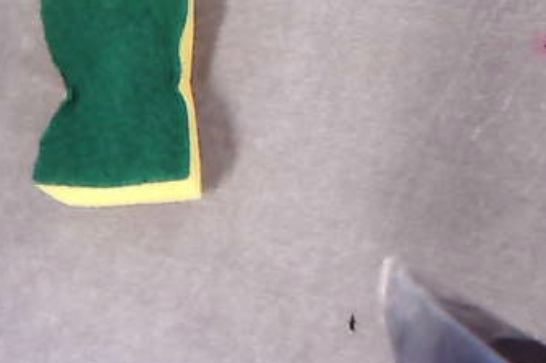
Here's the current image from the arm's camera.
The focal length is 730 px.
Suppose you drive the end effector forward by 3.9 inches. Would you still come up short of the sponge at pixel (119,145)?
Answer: yes
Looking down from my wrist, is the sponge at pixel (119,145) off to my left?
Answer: yes
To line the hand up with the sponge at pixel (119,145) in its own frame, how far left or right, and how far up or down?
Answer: left 1.1 inches, down 1.4 inches
